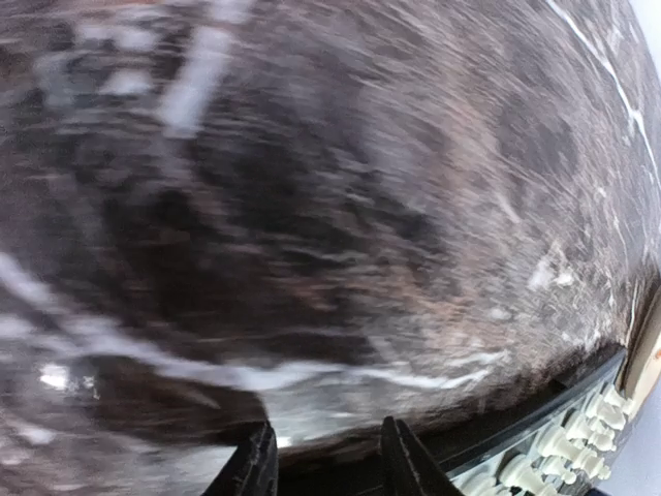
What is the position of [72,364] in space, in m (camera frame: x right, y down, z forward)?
(-0.061, 0.028, 0.069)

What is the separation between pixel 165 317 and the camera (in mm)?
77

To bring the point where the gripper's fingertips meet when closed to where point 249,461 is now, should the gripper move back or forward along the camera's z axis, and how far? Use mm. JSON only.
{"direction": "back", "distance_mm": 22}

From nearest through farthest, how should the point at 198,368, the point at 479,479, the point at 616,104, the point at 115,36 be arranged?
1. the point at 115,36
2. the point at 198,368
3. the point at 479,479
4. the point at 616,104

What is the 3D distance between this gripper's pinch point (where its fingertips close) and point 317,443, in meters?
0.017

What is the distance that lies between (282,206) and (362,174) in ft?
0.075

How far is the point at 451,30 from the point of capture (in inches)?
3.60

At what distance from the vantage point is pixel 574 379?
0.167 m

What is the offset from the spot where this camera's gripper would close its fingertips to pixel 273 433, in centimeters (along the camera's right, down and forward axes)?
(-1.6, -0.2, -0.2)

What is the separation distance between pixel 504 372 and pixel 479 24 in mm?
144

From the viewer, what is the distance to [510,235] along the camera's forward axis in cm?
12.0

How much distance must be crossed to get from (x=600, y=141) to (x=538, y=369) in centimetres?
12.7

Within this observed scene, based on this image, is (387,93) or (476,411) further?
(476,411)

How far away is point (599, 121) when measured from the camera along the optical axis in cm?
13.9

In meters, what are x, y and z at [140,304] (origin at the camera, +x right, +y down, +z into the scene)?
(-0.042, 0.013, 0.074)

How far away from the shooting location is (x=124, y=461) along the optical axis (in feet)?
0.260

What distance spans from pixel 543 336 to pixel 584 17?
0.169 metres

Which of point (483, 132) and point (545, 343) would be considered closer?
point (483, 132)

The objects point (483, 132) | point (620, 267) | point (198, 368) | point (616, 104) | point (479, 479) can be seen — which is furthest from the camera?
point (620, 267)

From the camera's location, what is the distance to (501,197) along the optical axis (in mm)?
114

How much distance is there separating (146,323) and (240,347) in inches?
0.97

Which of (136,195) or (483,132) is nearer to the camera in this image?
(136,195)

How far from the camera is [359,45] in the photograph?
81 millimetres

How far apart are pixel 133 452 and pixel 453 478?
119 mm

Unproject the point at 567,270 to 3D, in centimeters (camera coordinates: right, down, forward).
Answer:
(12.3, 1.1, 14.7)

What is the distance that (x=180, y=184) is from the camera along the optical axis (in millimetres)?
73

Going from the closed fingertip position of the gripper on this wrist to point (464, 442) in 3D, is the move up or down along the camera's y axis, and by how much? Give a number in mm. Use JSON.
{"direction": "down", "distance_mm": 29}
